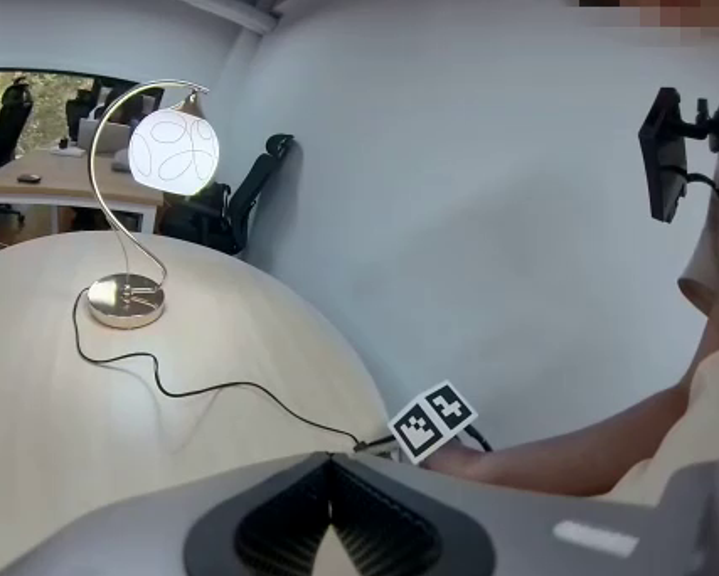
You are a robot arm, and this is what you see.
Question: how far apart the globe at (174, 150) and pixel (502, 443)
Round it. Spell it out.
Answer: One hundred one centimetres

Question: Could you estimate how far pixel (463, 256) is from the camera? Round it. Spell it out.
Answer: Eighty-three centimetres

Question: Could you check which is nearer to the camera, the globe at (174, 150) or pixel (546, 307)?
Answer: The globe at (174, 150)

